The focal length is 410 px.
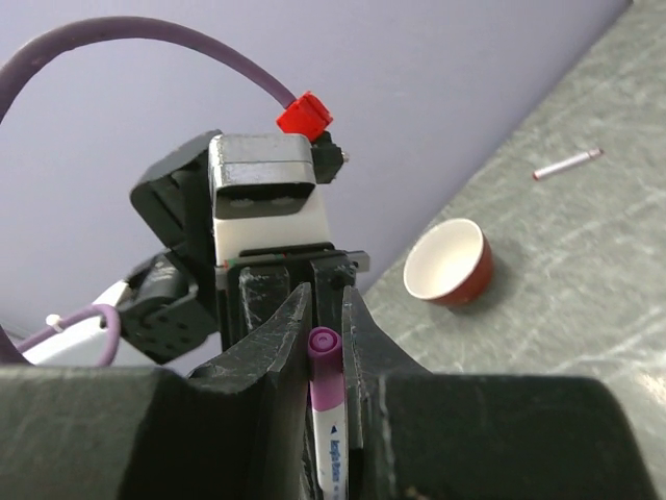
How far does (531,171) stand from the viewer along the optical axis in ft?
1.877

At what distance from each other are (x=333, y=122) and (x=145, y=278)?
1.295 ft

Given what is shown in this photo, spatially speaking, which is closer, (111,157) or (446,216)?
(111,157)

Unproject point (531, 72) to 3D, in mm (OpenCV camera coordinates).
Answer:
(311, -287, 662)

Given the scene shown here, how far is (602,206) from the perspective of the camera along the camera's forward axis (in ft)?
1.488

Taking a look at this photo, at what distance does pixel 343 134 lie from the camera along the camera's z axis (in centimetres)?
62.5

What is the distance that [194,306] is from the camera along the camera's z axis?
0.899 ft

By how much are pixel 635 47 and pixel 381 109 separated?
361 mm

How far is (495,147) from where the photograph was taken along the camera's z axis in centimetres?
69.0

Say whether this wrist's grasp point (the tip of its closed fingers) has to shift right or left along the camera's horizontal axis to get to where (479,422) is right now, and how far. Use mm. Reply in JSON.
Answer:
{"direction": "right", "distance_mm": 16}

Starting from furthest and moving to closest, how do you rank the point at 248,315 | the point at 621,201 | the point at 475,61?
the point at 475,61 > the point at 621,201 > the point at 248,315

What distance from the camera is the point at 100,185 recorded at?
56.8cm

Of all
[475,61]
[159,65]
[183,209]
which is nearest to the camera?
[183,209]

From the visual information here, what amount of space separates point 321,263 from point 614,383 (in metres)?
0.304

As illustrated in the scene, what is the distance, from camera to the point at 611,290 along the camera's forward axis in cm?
39.3

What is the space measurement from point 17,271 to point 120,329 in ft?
1.410

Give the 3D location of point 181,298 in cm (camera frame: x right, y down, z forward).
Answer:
(-10.9, 3.5, 28.0)

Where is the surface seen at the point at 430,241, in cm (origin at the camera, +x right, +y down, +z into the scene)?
(12.1, -0.9, 55.2)

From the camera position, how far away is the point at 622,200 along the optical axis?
1.441 feet

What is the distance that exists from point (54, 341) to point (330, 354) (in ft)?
0.968

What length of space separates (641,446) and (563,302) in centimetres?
14.8

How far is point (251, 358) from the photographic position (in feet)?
0.275

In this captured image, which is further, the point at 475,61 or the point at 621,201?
the point at 475,61

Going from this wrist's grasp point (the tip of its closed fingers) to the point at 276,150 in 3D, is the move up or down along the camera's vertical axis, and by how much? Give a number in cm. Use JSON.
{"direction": "up", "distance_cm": 5.8}

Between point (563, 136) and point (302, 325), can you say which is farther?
point (563, 136)

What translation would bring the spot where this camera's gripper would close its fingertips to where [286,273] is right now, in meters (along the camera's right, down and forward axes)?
(-0.019, -0.007, 0.039)

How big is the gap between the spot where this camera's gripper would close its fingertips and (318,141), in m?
0.080
